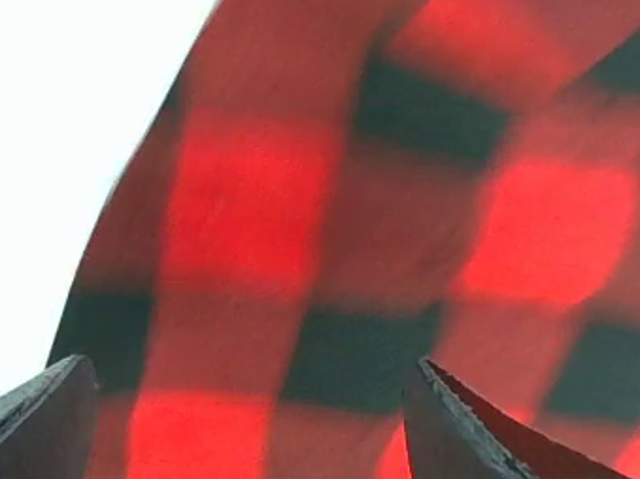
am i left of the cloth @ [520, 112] Yes.
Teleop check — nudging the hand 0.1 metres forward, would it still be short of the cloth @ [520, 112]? No.
